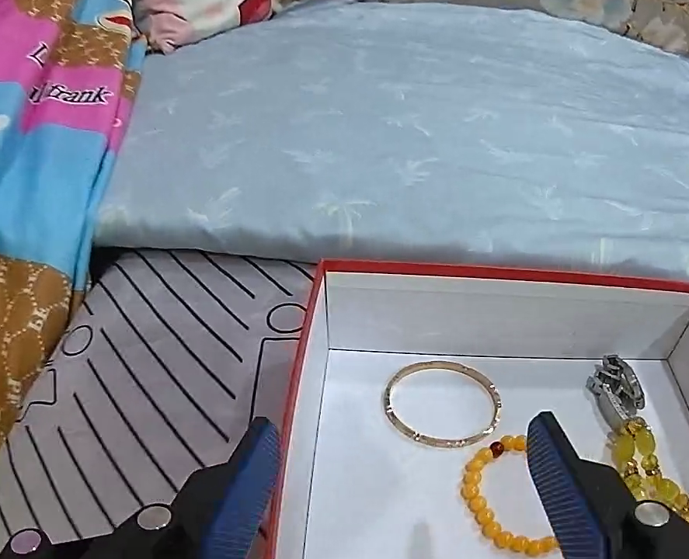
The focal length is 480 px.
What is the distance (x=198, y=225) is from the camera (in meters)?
0.315

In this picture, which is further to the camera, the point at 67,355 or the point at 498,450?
the point at 67,355

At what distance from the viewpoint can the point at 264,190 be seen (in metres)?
0.339

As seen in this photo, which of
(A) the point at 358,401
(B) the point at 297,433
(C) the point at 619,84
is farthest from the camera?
(C) the point at 619,84

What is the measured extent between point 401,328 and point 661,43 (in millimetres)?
1055

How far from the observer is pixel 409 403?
245 millimetres

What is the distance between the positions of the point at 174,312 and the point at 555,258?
250mm

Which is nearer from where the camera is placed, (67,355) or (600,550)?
(600,550)

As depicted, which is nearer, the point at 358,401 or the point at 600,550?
the point at 600,550

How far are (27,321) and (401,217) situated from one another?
0.885 feet

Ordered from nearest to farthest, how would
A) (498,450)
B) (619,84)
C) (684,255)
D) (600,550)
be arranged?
(600,550) < (498,450) < (684,255) < (619,84)

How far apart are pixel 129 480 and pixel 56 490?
0.145 ft

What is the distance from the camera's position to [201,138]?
15.96 inches

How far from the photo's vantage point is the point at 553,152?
0.406m

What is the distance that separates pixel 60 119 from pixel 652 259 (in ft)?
1.659

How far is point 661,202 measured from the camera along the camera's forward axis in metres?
0.348

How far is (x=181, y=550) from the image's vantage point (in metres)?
0.070

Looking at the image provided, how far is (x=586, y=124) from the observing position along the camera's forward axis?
47.3cm

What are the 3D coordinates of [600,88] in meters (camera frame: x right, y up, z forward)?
(0.373, 0.292, 0.601)

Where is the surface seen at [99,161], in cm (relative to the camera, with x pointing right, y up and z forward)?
(-20.8, 9.9, 35.7)

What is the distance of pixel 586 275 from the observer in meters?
0.230

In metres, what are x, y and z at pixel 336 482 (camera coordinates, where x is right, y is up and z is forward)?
(-0.005, -0.095, 0.210)

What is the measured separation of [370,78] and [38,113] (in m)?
0.373
